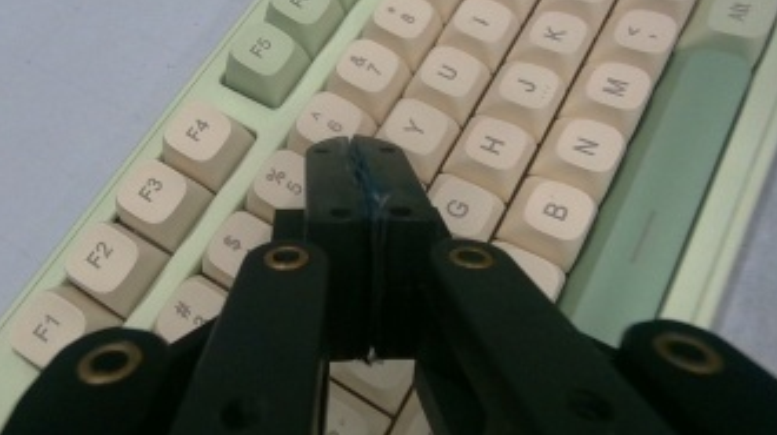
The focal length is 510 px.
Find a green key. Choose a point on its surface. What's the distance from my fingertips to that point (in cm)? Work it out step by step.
Where the fingertips would meet: pixel (345, 192), depth ≈ 10.8 cm
Green key: pixel (269, 59), depth ≈ 13.4 cm
Forward = object depth - fingertip depth = 13.4 - 10.8 = 2.6 cm
Right of the fingertips ≈ -1.9 cm
Down from the fingertips ≈ -3.6 cm
Total distance = √(forward² + right² + down²) = √(2.6² + (-1.9)² + (-3.6)²) = 4.8 cm
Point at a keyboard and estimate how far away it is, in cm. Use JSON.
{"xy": [573, 67], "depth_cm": 13.2}
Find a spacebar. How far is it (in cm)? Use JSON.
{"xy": [622, 271], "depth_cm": 10.8}
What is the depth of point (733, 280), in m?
0.130
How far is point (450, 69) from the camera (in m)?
0.132
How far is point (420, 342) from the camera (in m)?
0.086
